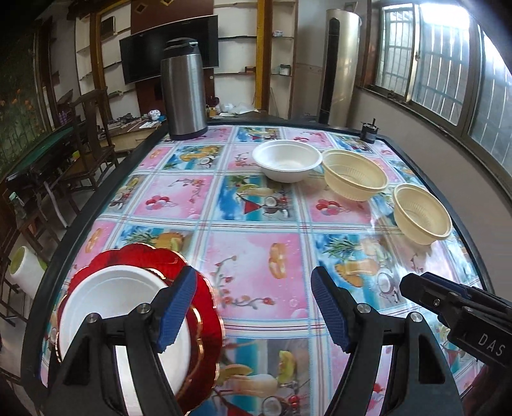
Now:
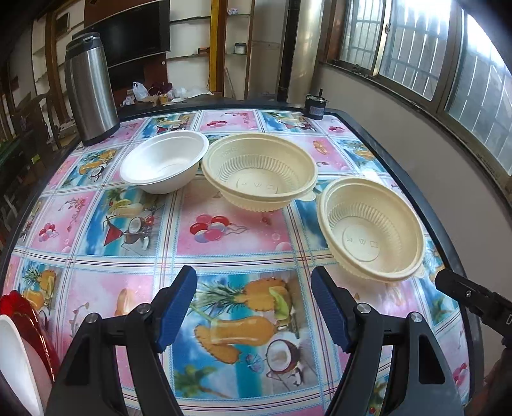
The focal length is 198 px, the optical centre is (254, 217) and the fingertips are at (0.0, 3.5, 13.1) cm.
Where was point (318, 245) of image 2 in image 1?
[391, 223]
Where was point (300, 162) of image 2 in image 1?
[375, 173]
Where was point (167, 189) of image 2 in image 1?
[293, 180]
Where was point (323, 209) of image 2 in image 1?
[396, 199]
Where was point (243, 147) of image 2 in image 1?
[337, 159]
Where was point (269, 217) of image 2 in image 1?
[361, 205]
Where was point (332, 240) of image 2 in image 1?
[406, 216]
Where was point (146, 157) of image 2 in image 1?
[265, 155]
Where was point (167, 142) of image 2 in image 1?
[280, 147]
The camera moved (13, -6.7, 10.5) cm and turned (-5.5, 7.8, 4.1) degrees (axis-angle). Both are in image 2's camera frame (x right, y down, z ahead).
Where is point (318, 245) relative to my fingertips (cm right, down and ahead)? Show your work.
Match in image 1: (391, 223)
Lens distortion: large, but it has little effect on this depth
Corrected for the turn = (391, 223) rotated by (5.5, -7.8, -4.1) degrees = (354, 196)
Parallax in y = 196 − 245 = -49 px
Pixels from centre = 196 − 217 = -21 px
Depth = (focal length × move down − pixels from centre × move ahead) / parallax = (198 × (-6.7) − (-21) × 10.5) / (-49) = (-1326.6 − (-220.5)) / (-49) = -1106.1 / (-49) = 22.6 cm
Right of the camera ≈ 7.8 cm
Down from the camera ≈ 3.4 cm
Offset = (right, down, depth) − fingertips = (7.8, 3.4, 22.6) − (0.0, 3.5, 13.1) = (7.8, -0.1, 9.5) cm
Is that point where the fingertips would close? no
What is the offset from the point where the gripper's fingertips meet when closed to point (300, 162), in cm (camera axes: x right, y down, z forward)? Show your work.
Match in image 1: (375, 173)
Lens distortion: too large to triangulate
Estimated depth ≈ 26.6 cm
Right of the camera ≈ 6.6 cm
Down from the camera ≈ -7.7 cm
Offset = (right, down, depth) − fingertips = (6.6, -7.7, 26.6) − (0.0, 3.5, 13.1) = (6.6, -11.2, 13.5) cm
Is that point where the fingertips would close? no
